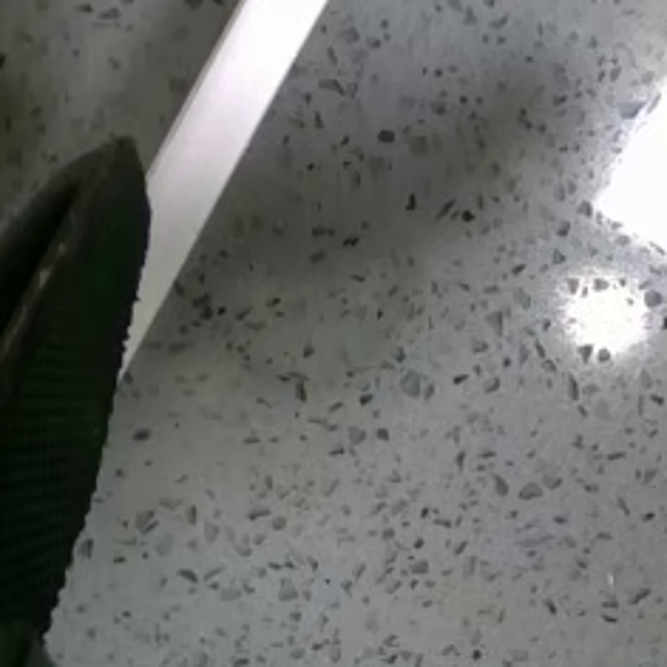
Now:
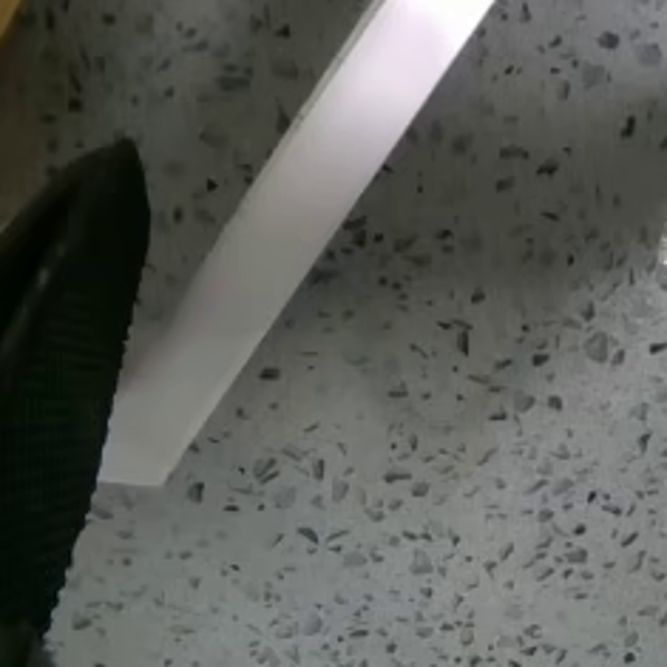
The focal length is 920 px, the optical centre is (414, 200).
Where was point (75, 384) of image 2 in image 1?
on the gripper
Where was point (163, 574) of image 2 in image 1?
[62, 629]
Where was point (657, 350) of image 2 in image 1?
[459, 381]
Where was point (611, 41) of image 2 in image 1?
[388, 137]
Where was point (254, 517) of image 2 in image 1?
[139, 566]
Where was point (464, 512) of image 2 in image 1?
[318, 539]
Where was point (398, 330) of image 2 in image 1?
[246, 387]
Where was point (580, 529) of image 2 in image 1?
[419, 543]
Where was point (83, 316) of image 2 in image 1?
on the gripper
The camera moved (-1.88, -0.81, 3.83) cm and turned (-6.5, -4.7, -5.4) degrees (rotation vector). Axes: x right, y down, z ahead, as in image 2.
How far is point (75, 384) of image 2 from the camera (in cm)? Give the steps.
In image 1: it moves with the camera, so can't triangulate
Depth by eye ≈ 9.5 cm
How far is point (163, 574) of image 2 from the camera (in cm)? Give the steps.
In image 1: (62, 629)
Lens distortion: small
Without the rotation = (62, 629) rotated by (6.5, 4.7, 5.4) degrees = (128, 469)
Shift in y = 469 − 574 = -105 px
Pixels from centre = 469 − 200 = 269 px
Depth = (focal length × move down − pixels from centre × move ahead) ÷ shift = (920 × (-0.81) − 269 × 3.83) ÷ (-105) = (-745.2 − 1030.27) ÷ (-105) = -1775.47 ÷ (-105) = 16.9 cm
